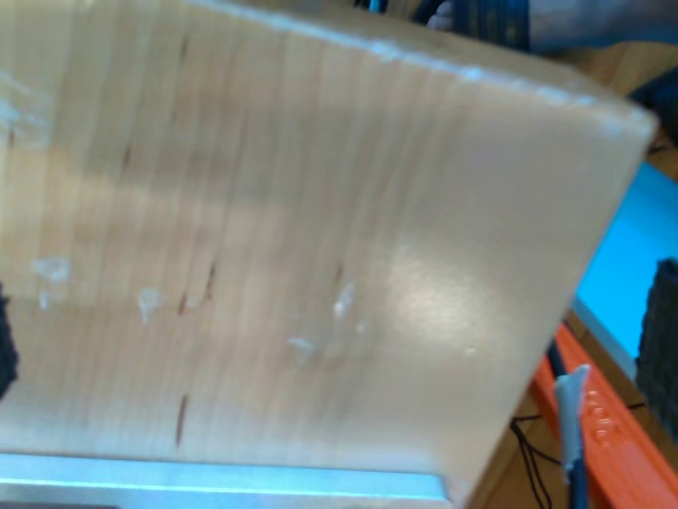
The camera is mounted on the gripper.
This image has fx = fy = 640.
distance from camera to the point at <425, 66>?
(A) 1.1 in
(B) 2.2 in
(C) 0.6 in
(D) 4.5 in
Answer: D
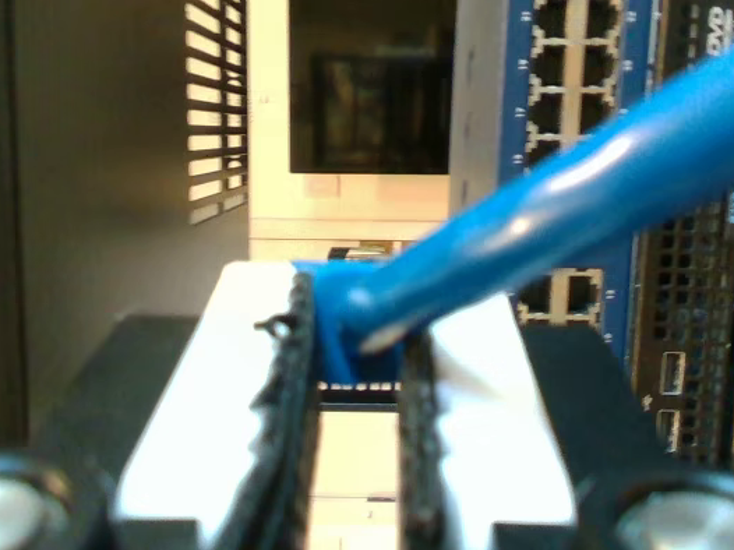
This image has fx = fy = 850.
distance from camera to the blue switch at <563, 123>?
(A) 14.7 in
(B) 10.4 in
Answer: B
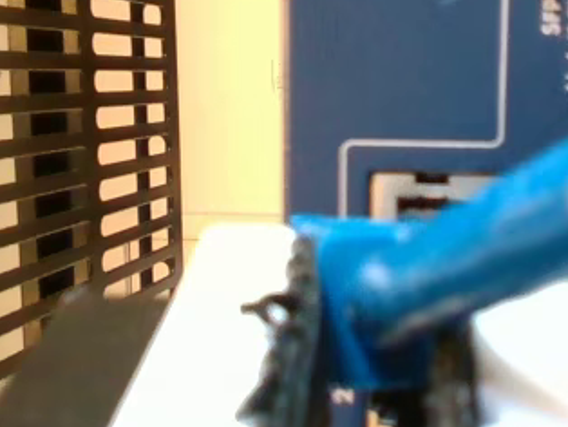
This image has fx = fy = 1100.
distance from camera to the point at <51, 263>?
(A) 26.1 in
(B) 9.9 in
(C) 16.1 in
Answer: C
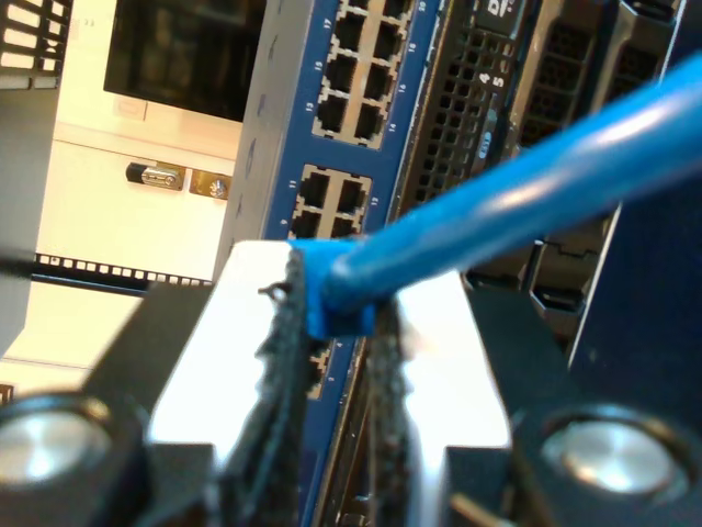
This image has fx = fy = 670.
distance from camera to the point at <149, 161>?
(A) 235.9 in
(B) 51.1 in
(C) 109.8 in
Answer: C
